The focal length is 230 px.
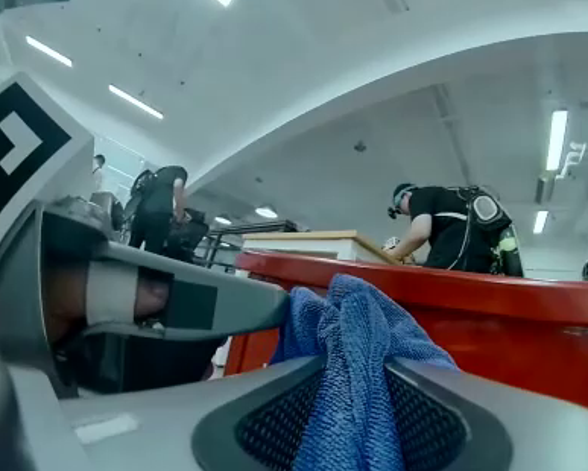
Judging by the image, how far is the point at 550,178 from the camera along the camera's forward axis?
2058mm

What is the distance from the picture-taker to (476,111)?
2278mm

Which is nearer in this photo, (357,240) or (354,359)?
(354,359)

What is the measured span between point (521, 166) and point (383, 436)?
15.387 ft

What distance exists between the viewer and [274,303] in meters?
0.123

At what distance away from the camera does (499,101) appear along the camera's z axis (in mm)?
1954

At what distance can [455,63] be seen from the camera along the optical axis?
44.47 inches

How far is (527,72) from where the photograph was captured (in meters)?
1.411

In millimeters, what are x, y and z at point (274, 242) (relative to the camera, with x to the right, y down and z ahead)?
(-101, 34, 1196)

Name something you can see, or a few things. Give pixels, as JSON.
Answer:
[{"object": "person", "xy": [447, 231]}]

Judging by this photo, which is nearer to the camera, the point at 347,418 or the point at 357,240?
the point at 347,418

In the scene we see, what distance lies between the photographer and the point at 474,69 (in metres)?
1.085

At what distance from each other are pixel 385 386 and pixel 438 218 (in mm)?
1159

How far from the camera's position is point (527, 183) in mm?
2798

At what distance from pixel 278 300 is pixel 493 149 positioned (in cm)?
425.0

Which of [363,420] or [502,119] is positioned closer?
[363,420]

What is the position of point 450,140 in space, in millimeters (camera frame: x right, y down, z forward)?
(2370, -1572, 2925)

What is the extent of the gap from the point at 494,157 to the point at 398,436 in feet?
14.496
